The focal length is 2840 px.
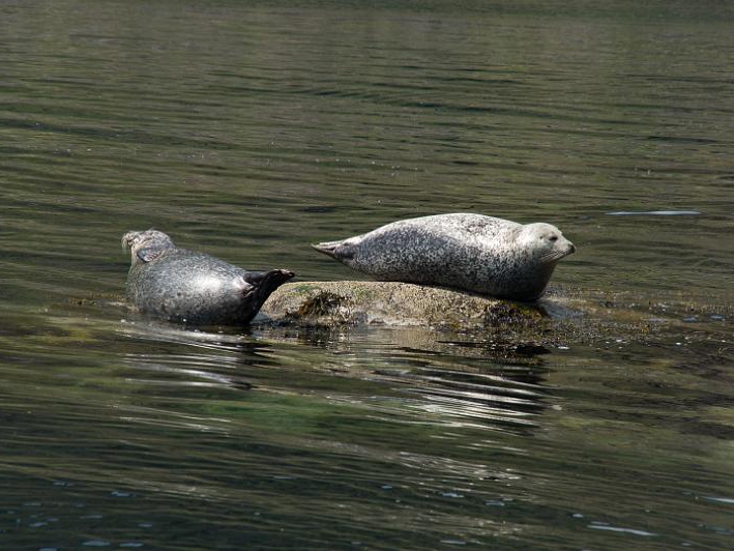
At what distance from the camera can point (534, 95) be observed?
54.0 metres

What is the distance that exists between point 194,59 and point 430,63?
6097 mm

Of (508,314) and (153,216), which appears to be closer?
(508,314)

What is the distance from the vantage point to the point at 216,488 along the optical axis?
994 centimetres

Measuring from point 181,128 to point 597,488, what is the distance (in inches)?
1174

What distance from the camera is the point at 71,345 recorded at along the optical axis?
15.8m

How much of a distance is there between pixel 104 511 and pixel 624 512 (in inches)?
78.7

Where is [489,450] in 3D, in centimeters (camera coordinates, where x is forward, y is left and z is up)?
(1190, -51, -73)

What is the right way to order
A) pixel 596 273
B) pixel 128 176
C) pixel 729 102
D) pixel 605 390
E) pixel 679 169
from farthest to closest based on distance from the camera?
pixel 729 102, pixel 679 169, pixel 128 176, pixel 596 273, pixel 605 390

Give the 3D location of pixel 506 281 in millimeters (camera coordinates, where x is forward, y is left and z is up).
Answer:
(18620, -918, -37)

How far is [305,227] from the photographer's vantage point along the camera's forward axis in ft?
88.1

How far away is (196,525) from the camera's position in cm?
909

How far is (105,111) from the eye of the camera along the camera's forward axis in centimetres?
4312

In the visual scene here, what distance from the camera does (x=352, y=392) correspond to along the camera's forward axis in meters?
14.3

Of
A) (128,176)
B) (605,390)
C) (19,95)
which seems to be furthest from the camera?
(19,95)

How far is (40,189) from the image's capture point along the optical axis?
2882 cm

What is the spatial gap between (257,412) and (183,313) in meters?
5.30

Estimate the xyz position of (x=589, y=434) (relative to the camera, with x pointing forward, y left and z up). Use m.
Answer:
(13.12, -1.03, -0.74)

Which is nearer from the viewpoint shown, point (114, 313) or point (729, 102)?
point (114, 313)

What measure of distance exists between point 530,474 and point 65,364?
416 centimetres

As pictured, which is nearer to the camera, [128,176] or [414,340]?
[414,340]

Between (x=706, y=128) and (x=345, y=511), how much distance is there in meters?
37.2

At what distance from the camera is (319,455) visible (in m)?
11.2
